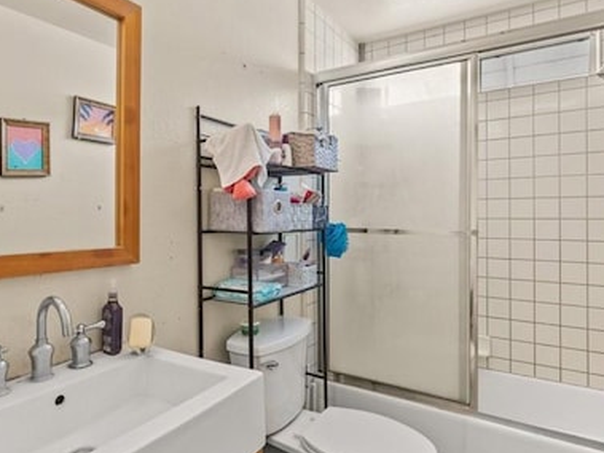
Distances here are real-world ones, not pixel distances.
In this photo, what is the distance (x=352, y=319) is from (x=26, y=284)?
1.63 metres

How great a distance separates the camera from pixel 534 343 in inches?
99.3

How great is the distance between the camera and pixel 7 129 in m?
0.91

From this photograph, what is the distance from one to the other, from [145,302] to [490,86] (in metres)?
2.20

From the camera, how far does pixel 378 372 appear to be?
217cm

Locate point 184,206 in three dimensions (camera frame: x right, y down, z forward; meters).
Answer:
(-0.41, -0.07, 1.41)

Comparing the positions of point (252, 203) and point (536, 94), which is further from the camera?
point (536, 94)

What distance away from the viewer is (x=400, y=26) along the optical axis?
103 inches

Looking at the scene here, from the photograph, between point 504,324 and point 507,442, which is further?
point 504,324

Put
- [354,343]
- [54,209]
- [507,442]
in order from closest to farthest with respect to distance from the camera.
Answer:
[54,209], [507,442], [354,343]

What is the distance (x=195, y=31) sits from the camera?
4.73 ft

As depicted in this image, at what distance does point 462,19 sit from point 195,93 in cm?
187

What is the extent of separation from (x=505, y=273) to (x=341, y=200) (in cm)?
112

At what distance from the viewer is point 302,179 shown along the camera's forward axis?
6.88ft

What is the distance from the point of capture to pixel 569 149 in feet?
7.85

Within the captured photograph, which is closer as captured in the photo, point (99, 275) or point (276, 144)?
point (99, 275)

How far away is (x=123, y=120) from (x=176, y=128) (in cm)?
22

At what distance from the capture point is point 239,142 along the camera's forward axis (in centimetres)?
135

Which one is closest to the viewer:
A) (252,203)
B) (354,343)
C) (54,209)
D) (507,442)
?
(54,209)

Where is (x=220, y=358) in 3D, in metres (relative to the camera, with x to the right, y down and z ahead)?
(-0.31, 0.49, 1.57)

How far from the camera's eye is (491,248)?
262 cm

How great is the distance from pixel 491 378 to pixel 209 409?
2140 millimetres

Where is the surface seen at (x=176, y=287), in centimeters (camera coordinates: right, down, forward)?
(-43, 20, 138)
